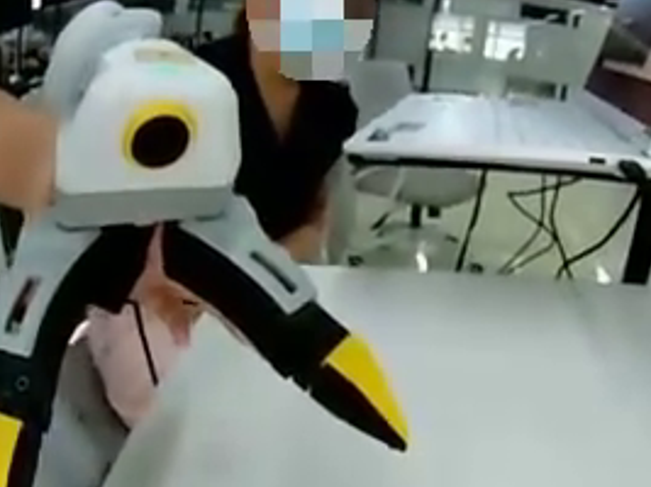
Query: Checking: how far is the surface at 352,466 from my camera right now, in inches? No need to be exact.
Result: 11
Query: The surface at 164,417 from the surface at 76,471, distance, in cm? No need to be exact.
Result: 8
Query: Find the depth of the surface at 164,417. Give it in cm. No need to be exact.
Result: 31
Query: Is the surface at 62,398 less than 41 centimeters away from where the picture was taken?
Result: yes
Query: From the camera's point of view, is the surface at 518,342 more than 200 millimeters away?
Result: yes
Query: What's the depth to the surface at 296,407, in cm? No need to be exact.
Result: 32
